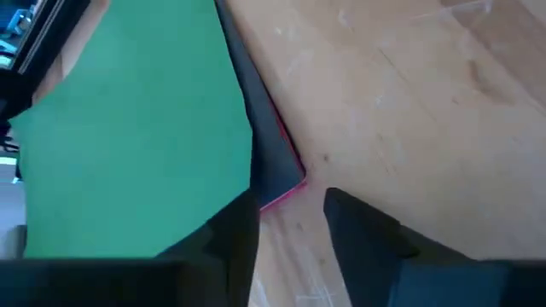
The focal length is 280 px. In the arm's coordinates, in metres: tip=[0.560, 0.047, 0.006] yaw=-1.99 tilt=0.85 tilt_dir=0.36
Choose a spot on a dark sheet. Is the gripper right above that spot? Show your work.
Dark sheet: pixel (272, 162)
Where the gripper would land: (313, 202)
Gap right in the picture ≈ -0.019 m
Gap up in the picture ≈ 0.019 m
Picture right, in the arm's axes = (cos(yaw), sin(yaw)) = (cos(-1.99), sin(-1.99)) = (-0.407, -0.913)
Picture up, in the arm's axes = (-sin(yaw), cos(yaw)) = (0.913, -0.407)
Move = gap right × picture right + gap up × picture up = -0.019 × (-0.407, -0.913) + 0.019 × (0.913, -0.407) = (0.025, 0.010) m
Target = tip + move = (0.560, 0.047) + (0.025, 0.010) = (0.585, 0.057) m
Distance to move = √(0.025² + 0.010²) = 0.027 m
Lined up (within 0.02 m)? 0.027 ≥ 0.02, so no
